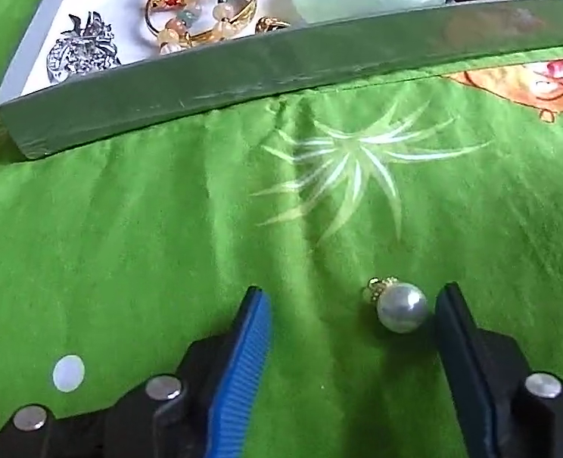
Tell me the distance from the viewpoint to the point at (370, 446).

I'd estimate 110 mm.

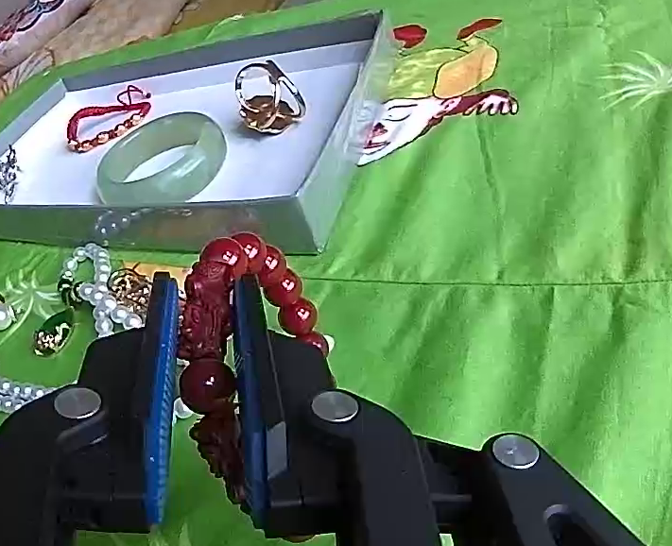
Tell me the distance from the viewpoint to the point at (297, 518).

I'd estimate 70 mm.

